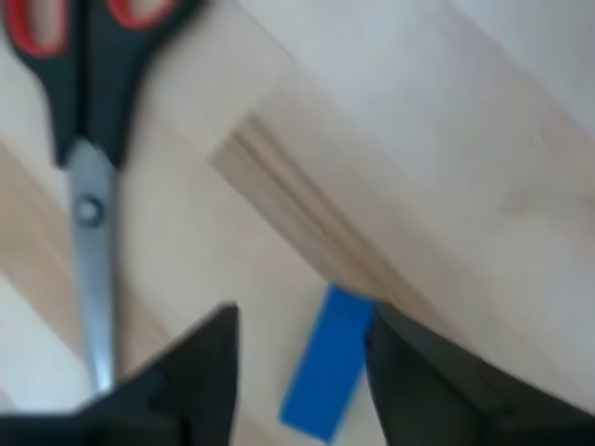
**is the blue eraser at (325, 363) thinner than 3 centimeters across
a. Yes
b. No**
a.

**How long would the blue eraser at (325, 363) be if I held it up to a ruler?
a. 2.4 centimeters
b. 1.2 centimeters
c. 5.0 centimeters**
c.

